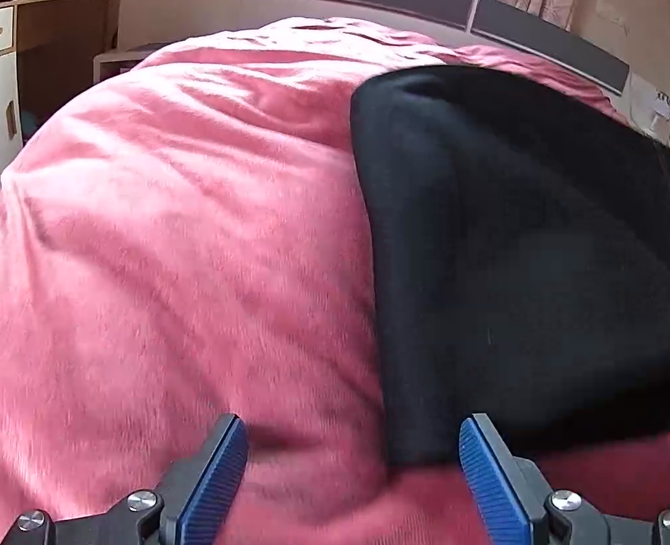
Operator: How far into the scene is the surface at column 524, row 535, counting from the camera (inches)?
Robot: 2.4 inches
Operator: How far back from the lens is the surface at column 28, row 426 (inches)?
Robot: 3.8 inches
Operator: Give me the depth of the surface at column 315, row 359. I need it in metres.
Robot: 0.132 metres
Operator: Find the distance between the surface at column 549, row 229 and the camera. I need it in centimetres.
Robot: 15.0 centimetres
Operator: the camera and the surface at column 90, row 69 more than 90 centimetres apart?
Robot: yes
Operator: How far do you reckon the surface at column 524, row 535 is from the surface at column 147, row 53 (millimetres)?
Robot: 1758 millimetres
